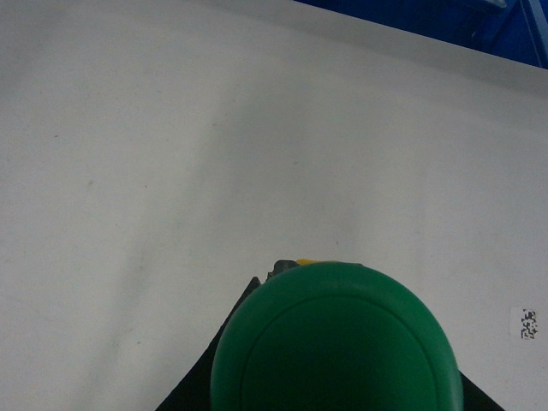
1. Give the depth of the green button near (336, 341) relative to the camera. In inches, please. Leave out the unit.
2.4
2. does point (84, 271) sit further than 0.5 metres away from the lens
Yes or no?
No
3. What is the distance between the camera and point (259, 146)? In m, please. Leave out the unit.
0.242
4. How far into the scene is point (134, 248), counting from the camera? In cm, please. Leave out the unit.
20.2
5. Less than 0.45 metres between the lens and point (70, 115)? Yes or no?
Yes
